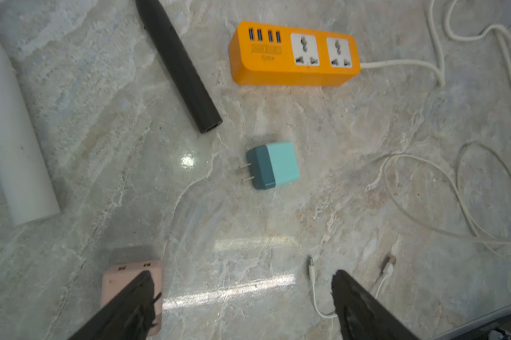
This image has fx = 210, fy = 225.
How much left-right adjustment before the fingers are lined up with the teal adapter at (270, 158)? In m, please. About 0.026 meters right, I think.
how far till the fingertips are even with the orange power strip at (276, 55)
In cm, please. The orange power strip at (276, 55) is 18.1 centimeters ahead.
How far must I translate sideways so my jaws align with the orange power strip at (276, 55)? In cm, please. Approximately 3.4 centimeters right.
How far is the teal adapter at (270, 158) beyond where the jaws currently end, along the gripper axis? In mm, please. That'd be 122 millimeters.
